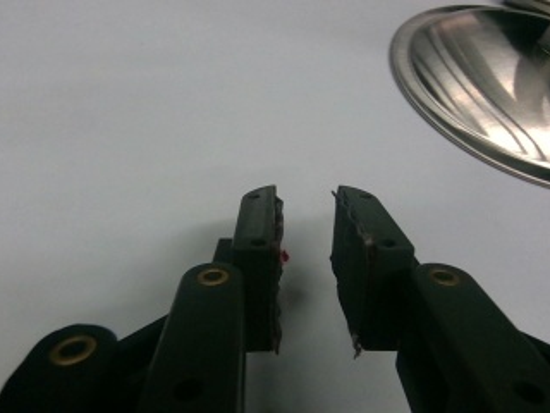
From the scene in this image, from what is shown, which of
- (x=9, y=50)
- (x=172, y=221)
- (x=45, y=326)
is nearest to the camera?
(x=45, y=326)

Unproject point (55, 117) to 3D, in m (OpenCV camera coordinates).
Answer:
(-0.091, -0.037, 0.153)

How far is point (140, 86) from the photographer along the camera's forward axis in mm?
168

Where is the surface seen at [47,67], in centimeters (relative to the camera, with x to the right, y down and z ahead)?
(-10.6, -6.4, 17.1)

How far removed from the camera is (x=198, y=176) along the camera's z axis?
14.2 centimetres

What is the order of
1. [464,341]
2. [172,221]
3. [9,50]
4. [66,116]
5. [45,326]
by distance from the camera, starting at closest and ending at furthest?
[464,341]
[45,326]
[172,221]
[66,116]
[9,50]

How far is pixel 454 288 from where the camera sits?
63 mm

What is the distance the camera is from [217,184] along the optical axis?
140 mm

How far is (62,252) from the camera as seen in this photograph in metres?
0.12

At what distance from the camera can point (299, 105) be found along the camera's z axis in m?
0.17

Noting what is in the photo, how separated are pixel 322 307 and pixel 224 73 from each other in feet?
0.40

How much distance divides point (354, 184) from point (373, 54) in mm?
92

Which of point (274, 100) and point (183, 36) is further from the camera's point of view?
point (183, 36)

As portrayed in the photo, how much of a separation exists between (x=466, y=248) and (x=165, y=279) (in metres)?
0.10

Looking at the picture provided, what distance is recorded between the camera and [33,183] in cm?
13.4

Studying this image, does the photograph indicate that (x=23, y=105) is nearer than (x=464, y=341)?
No

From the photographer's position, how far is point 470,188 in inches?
5.90

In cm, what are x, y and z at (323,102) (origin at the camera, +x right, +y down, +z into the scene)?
(2.3, -4.8, 17.2)

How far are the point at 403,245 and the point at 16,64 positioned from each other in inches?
7.47

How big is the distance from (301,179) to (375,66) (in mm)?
88

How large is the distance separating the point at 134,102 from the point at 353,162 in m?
0.10

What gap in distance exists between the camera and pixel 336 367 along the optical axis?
10.7 centimetres

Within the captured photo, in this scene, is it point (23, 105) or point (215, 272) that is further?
point (23, 105)
